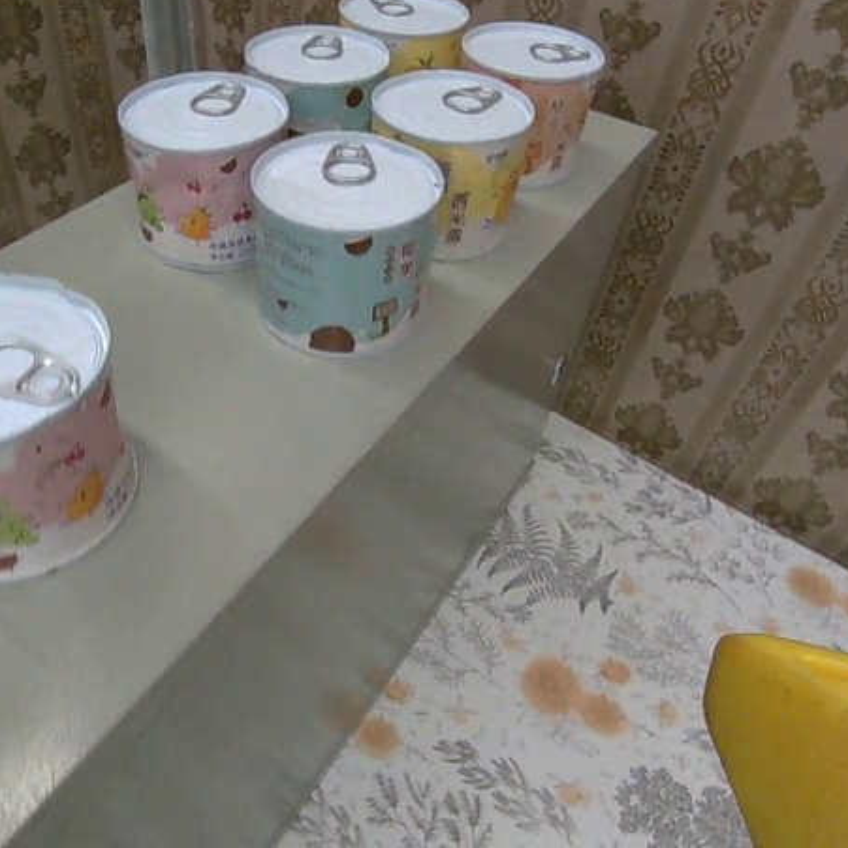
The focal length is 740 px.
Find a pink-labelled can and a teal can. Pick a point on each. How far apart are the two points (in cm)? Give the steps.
Pink-labelled can: at (551, 62), depth: about 37.8 cm
Teal can: at (348, 200), depth: about 28.0 cm
Gap in the image plane: about 14.5 cm
Depth gap = 37.8 - 28.0 = 9.8 cm
Total distance = sqrt(gap in the image plane^2 + depth gap^2) = sqrt(14.5^2 + 9.8^2) = 17.5 cm
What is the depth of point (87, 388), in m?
0.20
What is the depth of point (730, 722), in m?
0.09
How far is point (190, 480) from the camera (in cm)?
25.8
